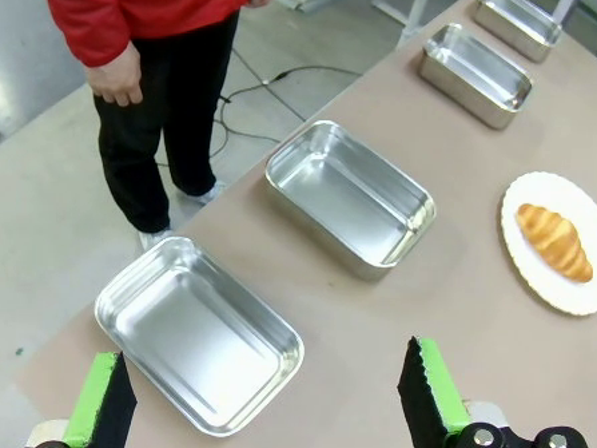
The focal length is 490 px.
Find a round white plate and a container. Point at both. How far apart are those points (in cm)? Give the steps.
Round white plate: pixel (548, 190), depth ≈ 60.4 cm
Container: pixel (350, 197), depth ≈ 58.8 cm
Difference across the image ≈ 31.7 cm
Depth difference = 60.4 − 58.8 = 1.6 cm
Distance = √(difference across the image² + depth difference²) = √(31.7² + 1.6²) = 31.7 cm
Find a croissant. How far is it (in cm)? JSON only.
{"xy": [554, 237], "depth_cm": 53.2}
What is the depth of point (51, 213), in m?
1.578
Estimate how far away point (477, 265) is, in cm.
55.4
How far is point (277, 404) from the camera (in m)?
0.466
